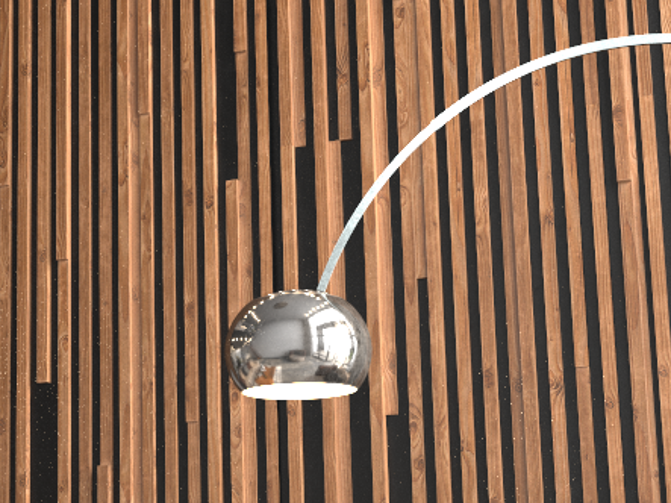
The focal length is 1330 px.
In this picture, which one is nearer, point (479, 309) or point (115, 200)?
point (479, 309)

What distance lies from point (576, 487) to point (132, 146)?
2.04 meters

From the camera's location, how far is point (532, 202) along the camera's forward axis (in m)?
4.47

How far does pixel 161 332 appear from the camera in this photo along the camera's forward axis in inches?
187

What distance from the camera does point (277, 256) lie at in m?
4.68

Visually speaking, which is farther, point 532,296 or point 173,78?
point 173,78

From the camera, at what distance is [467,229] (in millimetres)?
4509

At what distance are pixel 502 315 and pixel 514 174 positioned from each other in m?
0.47

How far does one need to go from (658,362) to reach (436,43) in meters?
1.35

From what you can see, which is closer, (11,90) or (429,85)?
(429,85)

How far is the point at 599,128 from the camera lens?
444 centimetres

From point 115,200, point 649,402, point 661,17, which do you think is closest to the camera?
point 649,402

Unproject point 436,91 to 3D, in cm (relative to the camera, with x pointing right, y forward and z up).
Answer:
(35, 465, 54)

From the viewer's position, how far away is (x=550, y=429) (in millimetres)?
4273

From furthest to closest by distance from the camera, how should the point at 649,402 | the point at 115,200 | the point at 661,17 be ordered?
the point at 115,200
the point at 661,17
the point at 649,402

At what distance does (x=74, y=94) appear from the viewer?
508cm

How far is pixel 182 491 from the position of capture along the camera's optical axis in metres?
4.58

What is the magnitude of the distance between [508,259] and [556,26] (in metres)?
0.80

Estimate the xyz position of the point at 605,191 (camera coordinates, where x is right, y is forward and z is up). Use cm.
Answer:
(87, 439, 19)

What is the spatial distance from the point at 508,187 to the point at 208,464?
1.39m

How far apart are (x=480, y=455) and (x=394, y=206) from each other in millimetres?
906

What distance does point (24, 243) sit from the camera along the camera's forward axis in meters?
4.97

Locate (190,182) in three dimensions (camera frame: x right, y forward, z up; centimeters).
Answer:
(-53, 483, 25)
